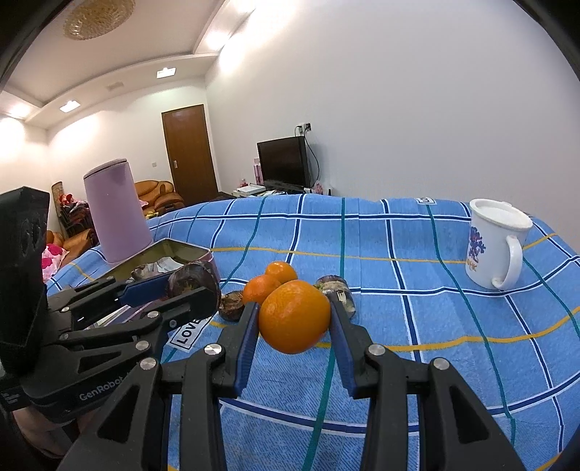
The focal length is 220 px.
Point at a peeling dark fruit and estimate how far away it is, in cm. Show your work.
Pixel: (335, 286)
Edge pixels: (322, 276), (355, 306)
Span in the image = √((355 − 322)² + (306 − 276)²) = 45 px
Actual span ≈ 4.5 cm
Distance = focal length × actual span ÷ span in the image = 220 × 4.5 ÷ 45 = 22.0 cm
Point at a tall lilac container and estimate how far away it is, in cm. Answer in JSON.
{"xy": [116, 214], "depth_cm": 35.7}
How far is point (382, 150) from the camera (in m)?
1.22
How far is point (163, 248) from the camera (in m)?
0.36
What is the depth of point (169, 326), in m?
0.11
